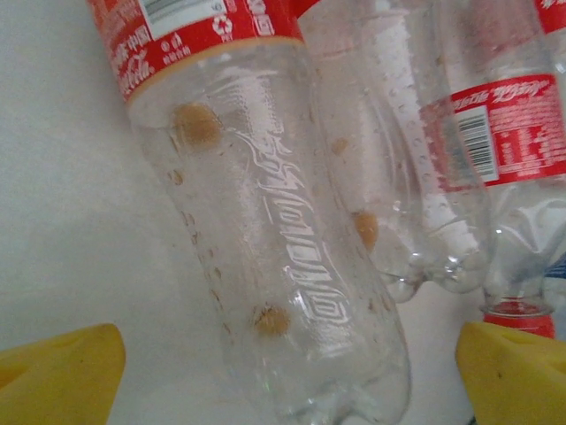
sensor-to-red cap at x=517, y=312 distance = 16.8 centimeters
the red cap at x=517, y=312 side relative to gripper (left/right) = right
